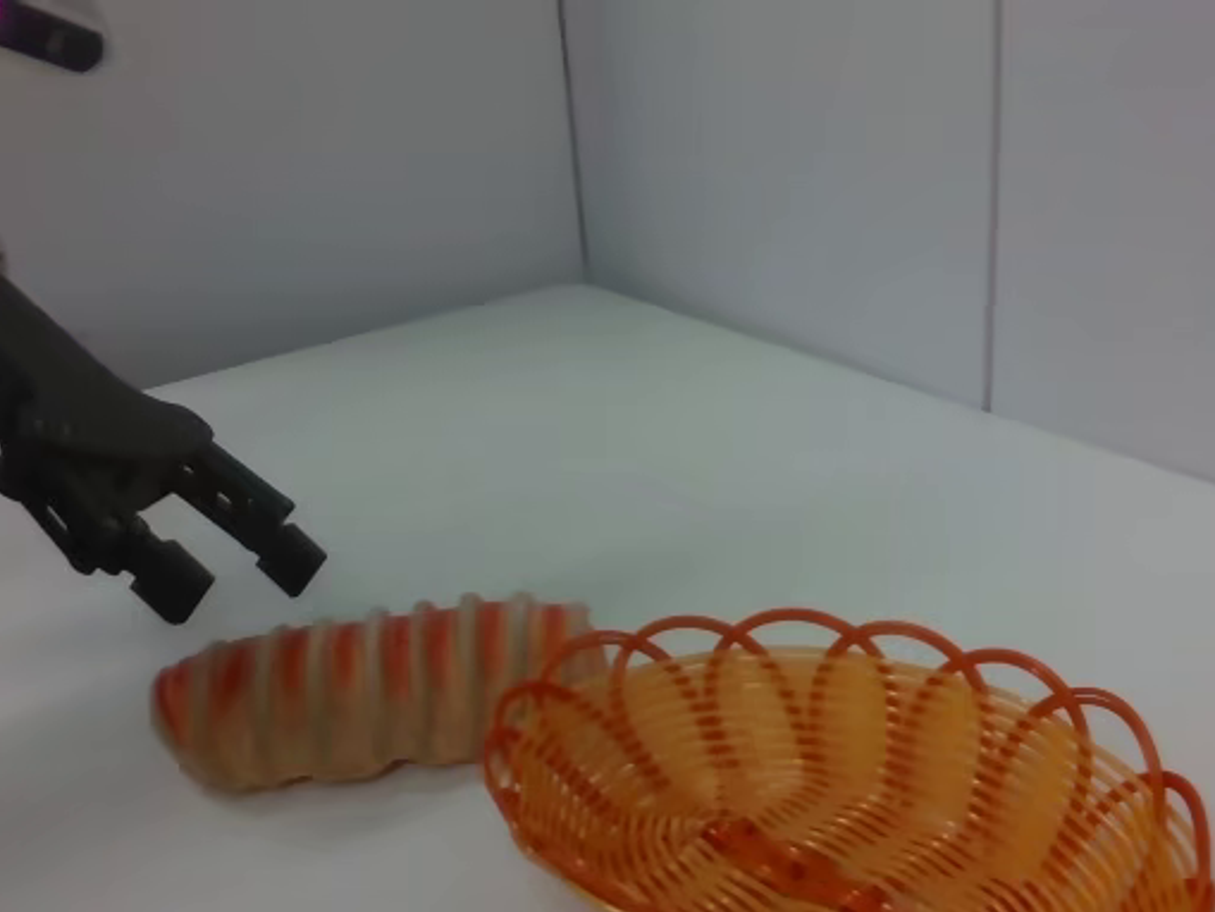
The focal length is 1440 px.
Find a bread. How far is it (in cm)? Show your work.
Position in the image: (371, 684)
Opposite edges: (362, 619), (388, 772)
Span in the image = sqrt((388 - 362)^2 + (772 - 619)^2) = 155 px
Actual span ≈ 5.1 cm
Depth = focal length * actual span / span in the image = 1440 * 5.1 / 155 = 47.4 cm
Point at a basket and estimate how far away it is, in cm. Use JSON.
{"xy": [846, 834], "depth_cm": 38.1}
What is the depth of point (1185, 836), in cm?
32.8
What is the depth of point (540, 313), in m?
0.953
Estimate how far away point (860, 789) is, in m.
0.396
